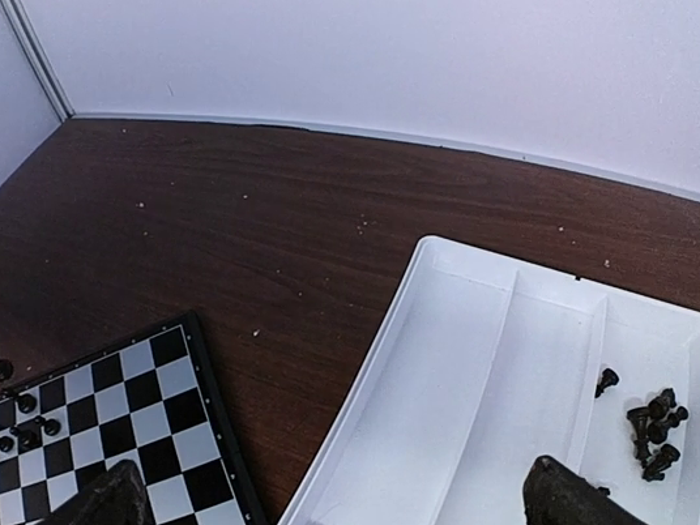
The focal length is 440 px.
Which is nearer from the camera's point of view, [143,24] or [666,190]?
[666,190]

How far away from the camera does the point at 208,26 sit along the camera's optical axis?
1.676ft

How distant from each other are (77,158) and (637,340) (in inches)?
30.20

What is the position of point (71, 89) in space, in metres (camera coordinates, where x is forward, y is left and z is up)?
(0.685, 0.530, 0.331)

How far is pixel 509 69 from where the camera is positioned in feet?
1.427

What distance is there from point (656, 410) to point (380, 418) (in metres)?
0.217

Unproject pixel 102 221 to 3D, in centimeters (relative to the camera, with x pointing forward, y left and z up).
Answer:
(49.0, 30.7, 5.0)

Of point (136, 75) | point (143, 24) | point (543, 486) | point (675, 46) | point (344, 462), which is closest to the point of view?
point (543, 486)

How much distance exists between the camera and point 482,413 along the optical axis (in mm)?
306

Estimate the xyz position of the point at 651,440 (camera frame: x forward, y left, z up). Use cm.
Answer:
(26.5, -22.9, -13.5)

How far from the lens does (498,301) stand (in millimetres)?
366

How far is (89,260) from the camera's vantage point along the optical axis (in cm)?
45.0

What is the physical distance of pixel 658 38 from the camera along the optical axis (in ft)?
1.107

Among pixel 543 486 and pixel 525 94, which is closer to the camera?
pixel 543 486

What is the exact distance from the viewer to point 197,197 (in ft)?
1.624

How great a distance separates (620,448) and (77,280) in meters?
0.548

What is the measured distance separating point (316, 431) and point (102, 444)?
0.574ft

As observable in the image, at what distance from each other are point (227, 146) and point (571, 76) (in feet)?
1.407

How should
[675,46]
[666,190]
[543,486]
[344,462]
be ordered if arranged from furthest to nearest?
[666,190] → [675,46] → [344,462] → [543,486]

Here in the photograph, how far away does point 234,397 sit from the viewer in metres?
0.336

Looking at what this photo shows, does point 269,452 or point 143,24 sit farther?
point 143,24

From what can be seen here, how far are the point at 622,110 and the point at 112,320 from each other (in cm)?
58.7

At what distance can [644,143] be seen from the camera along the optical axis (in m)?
0.431
